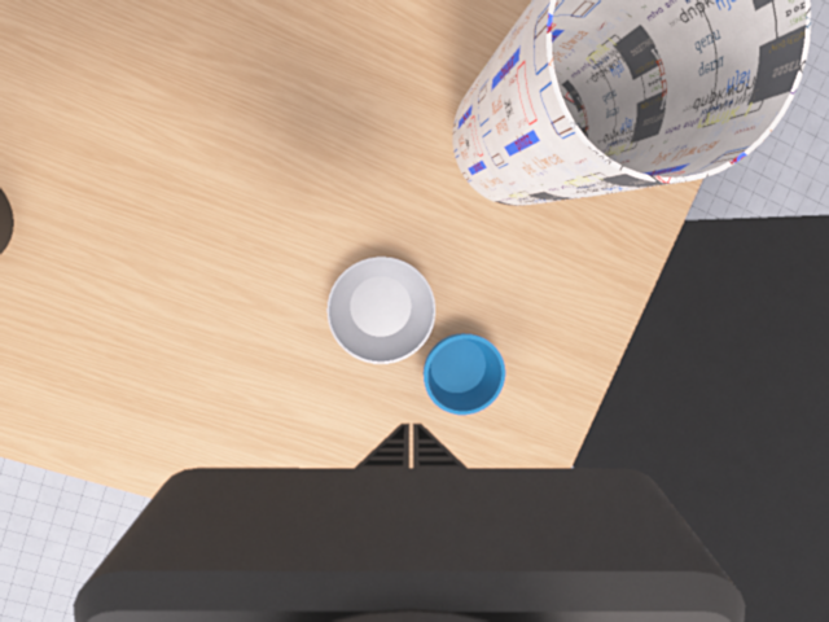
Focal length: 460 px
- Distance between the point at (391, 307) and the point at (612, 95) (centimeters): 26
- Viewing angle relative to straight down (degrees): 12
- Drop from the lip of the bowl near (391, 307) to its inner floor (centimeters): 3
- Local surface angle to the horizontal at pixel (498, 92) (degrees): 90
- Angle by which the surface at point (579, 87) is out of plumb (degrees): 1
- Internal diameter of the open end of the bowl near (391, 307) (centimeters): 9
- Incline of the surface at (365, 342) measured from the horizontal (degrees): 49
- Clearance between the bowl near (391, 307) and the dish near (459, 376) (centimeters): 1
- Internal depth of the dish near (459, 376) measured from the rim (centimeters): 3
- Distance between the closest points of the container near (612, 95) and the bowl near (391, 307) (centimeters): 9
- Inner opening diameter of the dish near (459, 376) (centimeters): 7
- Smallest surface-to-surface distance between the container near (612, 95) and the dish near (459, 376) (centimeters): 12
